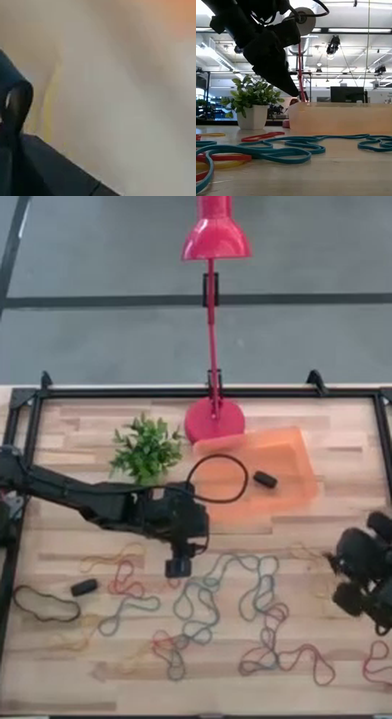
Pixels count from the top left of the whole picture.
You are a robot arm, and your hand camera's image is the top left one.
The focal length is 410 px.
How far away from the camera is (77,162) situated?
0.249 meters

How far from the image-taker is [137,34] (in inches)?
11.11

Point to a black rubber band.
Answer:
(6, 86)

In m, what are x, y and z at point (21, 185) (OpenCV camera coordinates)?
(-0.017, 0.020, 0.094)

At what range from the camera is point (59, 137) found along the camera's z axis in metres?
0.249

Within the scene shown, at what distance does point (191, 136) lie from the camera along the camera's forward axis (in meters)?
0.275

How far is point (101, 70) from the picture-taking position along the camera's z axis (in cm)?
26.8

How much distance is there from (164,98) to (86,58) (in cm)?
5.4

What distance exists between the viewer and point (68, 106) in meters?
0.256

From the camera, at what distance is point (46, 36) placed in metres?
0.263

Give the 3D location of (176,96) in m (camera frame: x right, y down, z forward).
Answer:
(0.046, -0.001, 0.279)

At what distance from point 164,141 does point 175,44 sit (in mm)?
65

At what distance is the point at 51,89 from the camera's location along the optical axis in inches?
10.06
